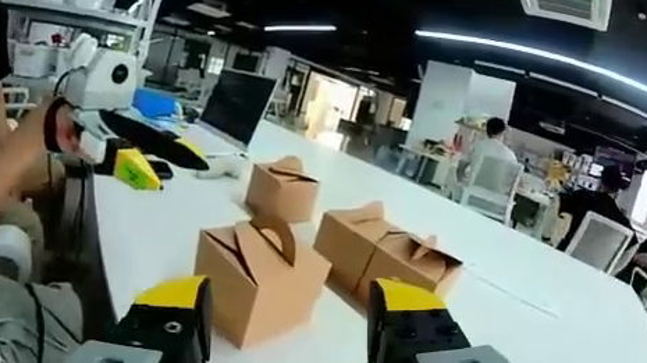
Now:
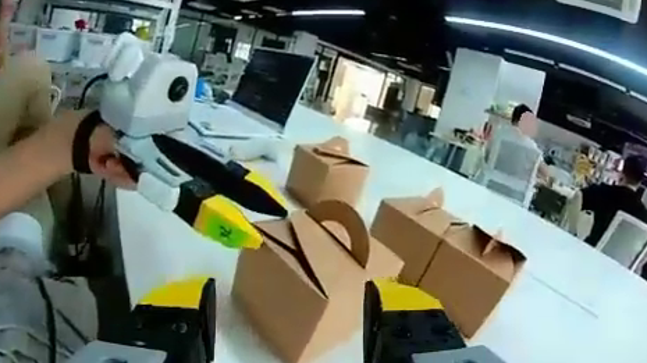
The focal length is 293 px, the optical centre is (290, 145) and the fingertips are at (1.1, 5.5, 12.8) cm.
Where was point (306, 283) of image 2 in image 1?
[243, 276]
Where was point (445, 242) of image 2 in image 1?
[379, 248]
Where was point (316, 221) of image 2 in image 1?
[256, 229]
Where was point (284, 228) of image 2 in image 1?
[229, 234]
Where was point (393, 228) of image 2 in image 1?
[332, 236]
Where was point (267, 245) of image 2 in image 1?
[216, 247]
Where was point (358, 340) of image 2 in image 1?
[301, 332]
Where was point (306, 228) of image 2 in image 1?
[247, 234]
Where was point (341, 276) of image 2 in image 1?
[272, 272]
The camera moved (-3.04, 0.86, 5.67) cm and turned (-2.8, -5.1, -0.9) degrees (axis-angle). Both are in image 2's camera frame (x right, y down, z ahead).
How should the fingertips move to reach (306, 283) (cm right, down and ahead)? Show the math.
Same point in image 1: (243, 276)
Lens distortion: too large to triangulate
Depth by eye ≈ 17.0 cm
Right of the camera ≈ 1.1 cm
Down from the camera ≈ 8.7 cm
From the fingertips = (right, down, depth) − fingertips = (1.1, 8.7, 17.0) − (1.1, 5.5, 12.8) = (0.0, 3.2, 4.2) cm
Between the fingers? no
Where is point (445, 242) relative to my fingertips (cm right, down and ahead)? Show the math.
Same point in image 1: (379, 248)
Lens distortion: too large to triangulate
Depth by eye ≈ 26.8 cm
Right of the camera ≈ 16.6 cm
Down from the camera ≈ 10.4 cm
From the fingertips = (right, down, depth) − fingertips = (16.6, 10.4, 26.8) − (1.1, 5.5, 12.8) = (15.5, 4.9, 14.0) cm
Between the fingers? no
